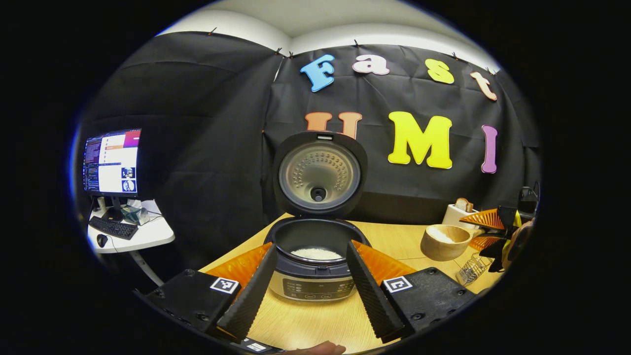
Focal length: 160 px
Tell me how far into the scene the spot at pixel [348, 143] sits, measured from the camera.
(A) 12.1 inches
(B) 23.5 inches
Answer: (A) 12.1 inches
distance from camera to the spot at pixel [385, 110]?
(A) 25.1 inches
(B) 16.5 inches
Answer: (A) 25.1 inches
Identify the one closer to the camera: the spot at pixel [364, 237] or the spot at pixel [266, 255].
(A) the spot at pixel [266, 255]
(B) the spot at pixel [364, 237]
Answer: (A) the spot at pixel [266, 255]
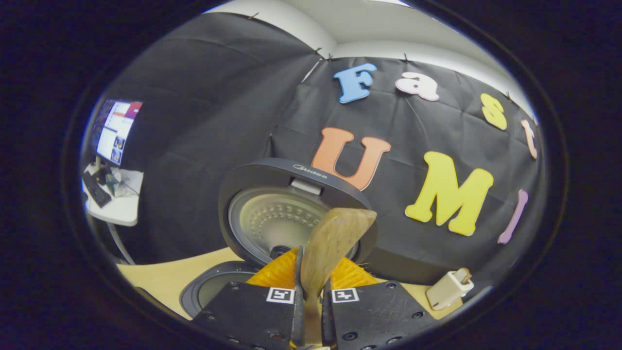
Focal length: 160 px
Tell me how far into the scene the spot at pixel [342, 221] sits, measured from the camera.
(A) 1.5 inches
(B) 3.1 inches
(C) 0.8 inches
Answer: (B) 3.1 inches
distance from camera to the spot at pixel [420, 270]?
(A) 24.9 inches
(B) 17.7 inches
(C) 12.6 inches
(D) 8.9 inches
Answer: (B) 17.7 inches
Identify the one closer to the camera: the spot at pixel [277, 77] or the spot at pixel [207, 259].
(A) the spot at pixel [277, 77]
(B) the spot at pixel [207, 259]
Answer: (B) the spot at pixel [207, 259]
